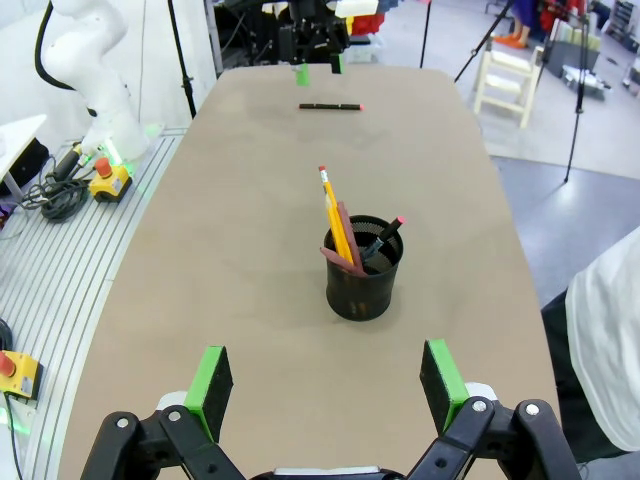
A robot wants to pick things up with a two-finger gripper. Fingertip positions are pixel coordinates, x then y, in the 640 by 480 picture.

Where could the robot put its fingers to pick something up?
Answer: [[308, 256], [356, 219]]

